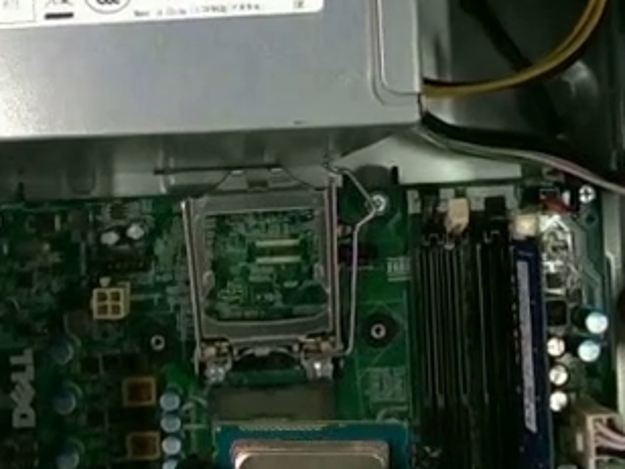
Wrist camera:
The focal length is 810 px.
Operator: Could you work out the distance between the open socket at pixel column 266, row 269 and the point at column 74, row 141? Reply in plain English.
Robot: A string stretched from the open socket at pixel column 266, row 269 to the point at column 74, row 141 would measure 146 millimeters.
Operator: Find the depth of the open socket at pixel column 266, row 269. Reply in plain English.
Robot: The open socket at pixel column 266, row 269 is at a depth of 276 millimeters.
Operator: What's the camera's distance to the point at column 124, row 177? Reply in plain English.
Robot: Seen from the camera, the point at column 124, row 177 lies at a depth of 274 millimeters.
